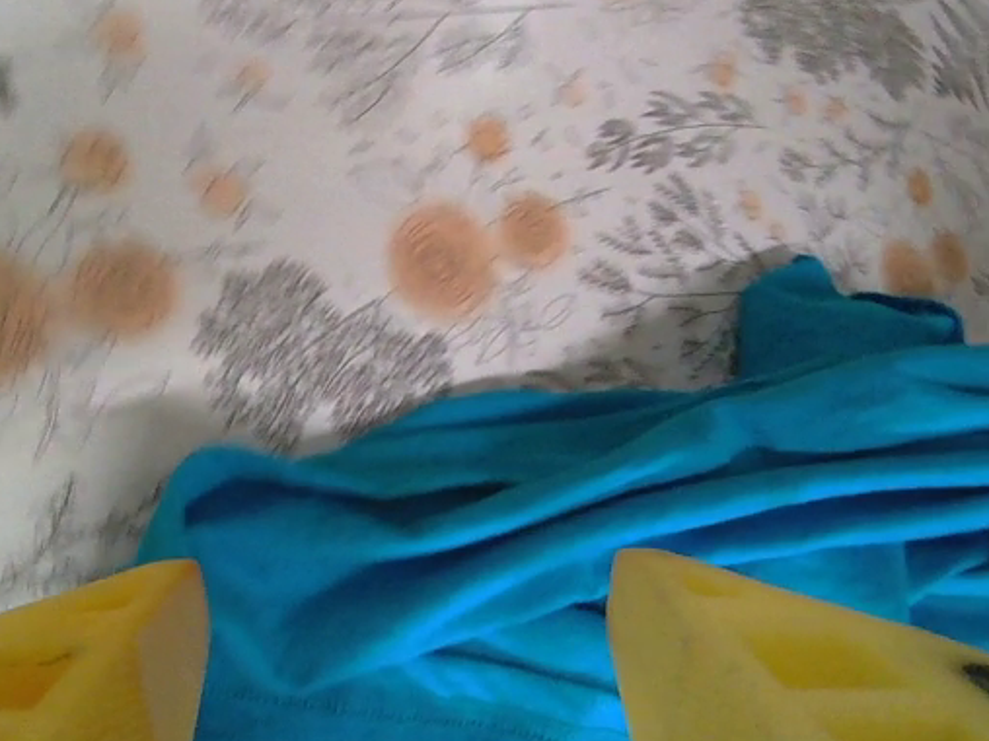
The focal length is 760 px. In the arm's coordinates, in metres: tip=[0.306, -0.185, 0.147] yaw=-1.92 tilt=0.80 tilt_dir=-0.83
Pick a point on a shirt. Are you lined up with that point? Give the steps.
Shirt: at (583, 493)
Spot straight below the gripper: (211, 548)
Gap right in the picture ≈ 0.099 m
Gap up in the picture ≈ 0.013 m
Picture right, in the arm's axes = (cos(yaw), sin(yaw)) = (cos(-1.92), sin(-1.92)) = (-0.342, -0.940)
Picture up, in the arm's axes = (-sin(yaw), cos(yaw)) = (0.940, -0.342)
Move = gap right × picture right + gap up × picture up = 0.099 × (-0.342, -0.940) + 0.013 × (0.940, -0.342) = (-0.022, -0.098) m
Target = tip + move = (0.306, -0.185) + (-0.022, -0.098) = (0.284, -0.283) m
Distance to move = √((-0.022)² + (-0.098)²) = 0.100 m
Lined up (within 0.02 m)? 0.100 ≥ 0.02, so no
